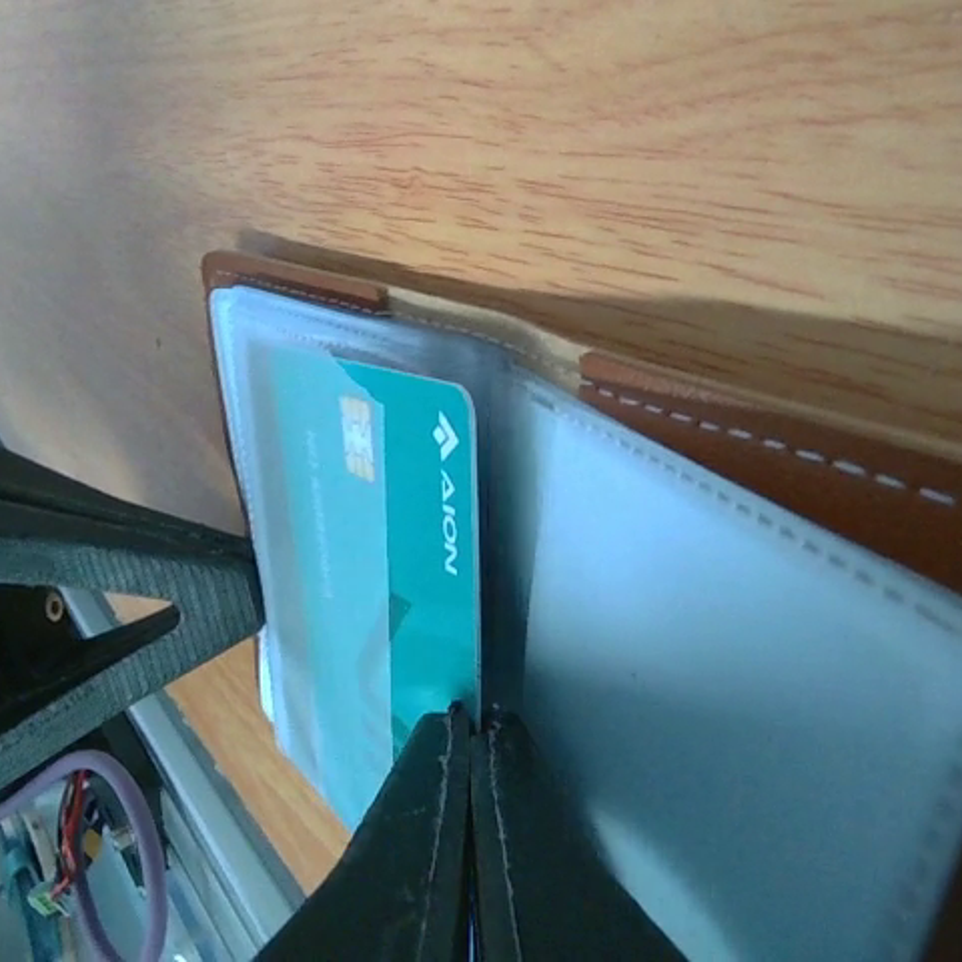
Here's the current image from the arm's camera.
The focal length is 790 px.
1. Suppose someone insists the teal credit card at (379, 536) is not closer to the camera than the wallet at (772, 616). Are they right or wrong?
right
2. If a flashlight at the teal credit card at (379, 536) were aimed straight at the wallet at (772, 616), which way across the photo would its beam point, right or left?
right
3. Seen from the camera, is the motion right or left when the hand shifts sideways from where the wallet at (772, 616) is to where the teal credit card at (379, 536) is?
left
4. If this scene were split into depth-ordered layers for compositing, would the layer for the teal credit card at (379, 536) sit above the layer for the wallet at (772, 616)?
no
